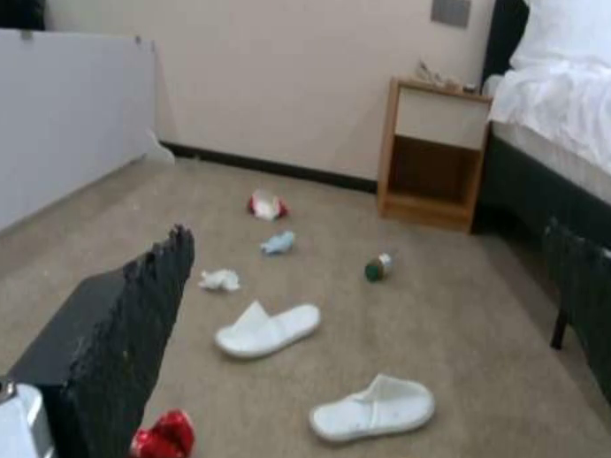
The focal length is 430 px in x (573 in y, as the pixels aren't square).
**Question:** Find the difference in distance from the camera, the surface at (550, 90) versus the surface at (283, 324). (in centimetres)
**Answer:** 24.5 cm

**Question:** What's the camera's distance to the surface at (521, 26), in centimetres?
**Answer:** 181.2 cm

**Question:** Compute the depth of the surface at (336, 438) in camera coordinates. (in centimetres)
**Answer:** 75.8 cm

**Question:** What's the depth to the surface at (125, 46), in centimetres?
**Answer:** 184.0 cm

